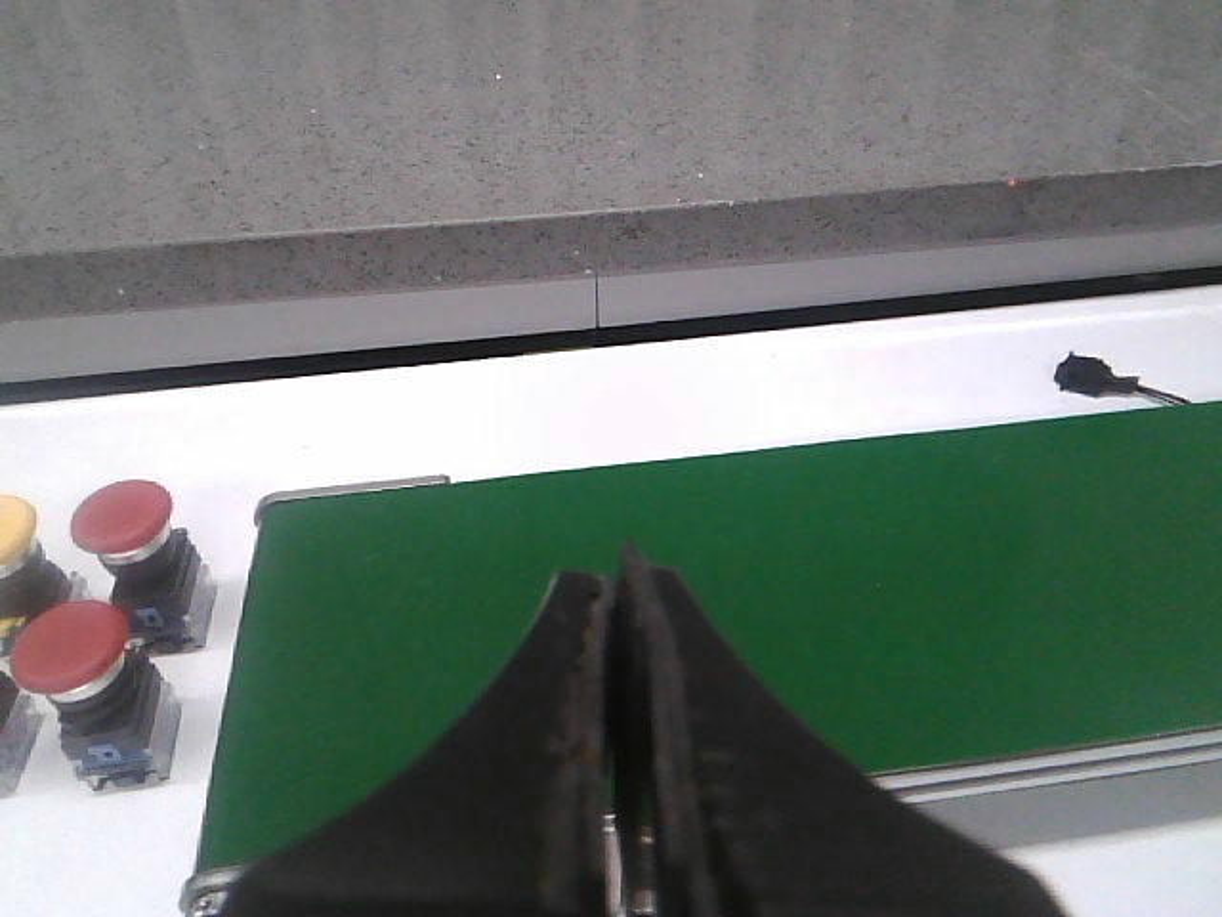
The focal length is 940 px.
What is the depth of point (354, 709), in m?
0.32
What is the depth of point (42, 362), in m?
0.54
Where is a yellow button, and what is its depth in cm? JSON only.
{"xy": [20, 516], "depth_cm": 38.1}
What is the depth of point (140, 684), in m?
0.36
